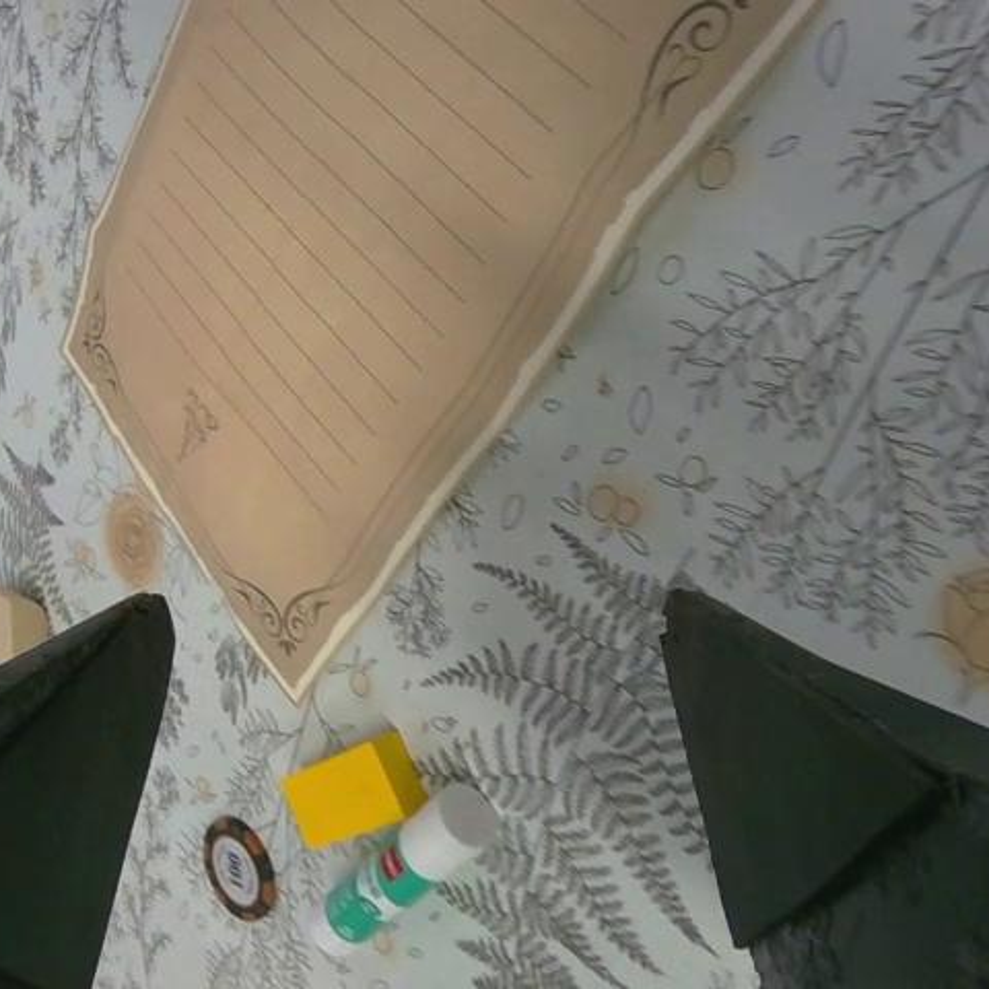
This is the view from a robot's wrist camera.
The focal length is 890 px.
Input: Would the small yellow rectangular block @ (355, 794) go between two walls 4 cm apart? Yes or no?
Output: yes
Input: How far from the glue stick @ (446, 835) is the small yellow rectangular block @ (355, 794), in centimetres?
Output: ~4.2 cm
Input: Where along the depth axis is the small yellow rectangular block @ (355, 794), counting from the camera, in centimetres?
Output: ~27.1 cm
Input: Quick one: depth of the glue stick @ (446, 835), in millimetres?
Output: ~239 mm
